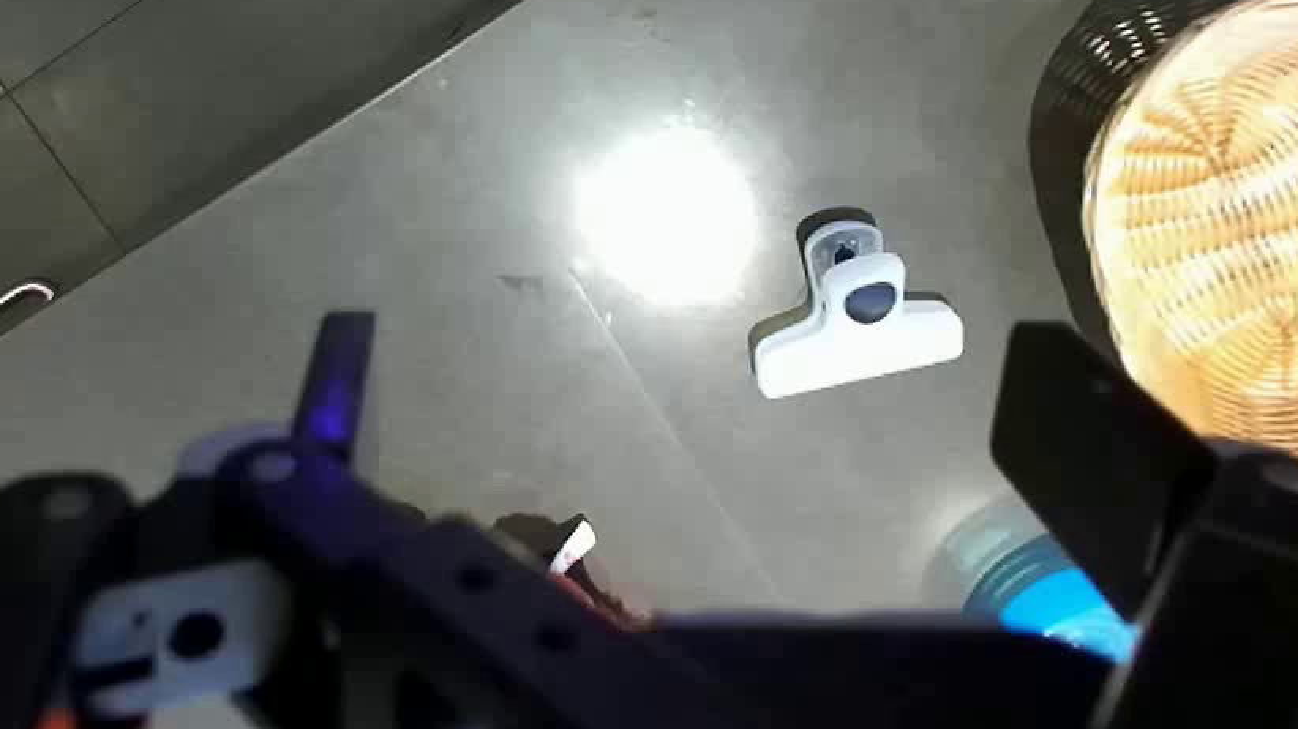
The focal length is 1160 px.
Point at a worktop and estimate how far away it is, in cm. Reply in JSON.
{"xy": [417, 273], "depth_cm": 52.0}
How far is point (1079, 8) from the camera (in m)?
0.479
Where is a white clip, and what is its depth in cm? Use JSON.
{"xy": [855, 349], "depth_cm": 49.8}
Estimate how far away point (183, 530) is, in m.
0.112
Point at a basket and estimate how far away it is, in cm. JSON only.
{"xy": [1287, 209], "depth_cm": 49.0}
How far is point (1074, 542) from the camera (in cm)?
14.2
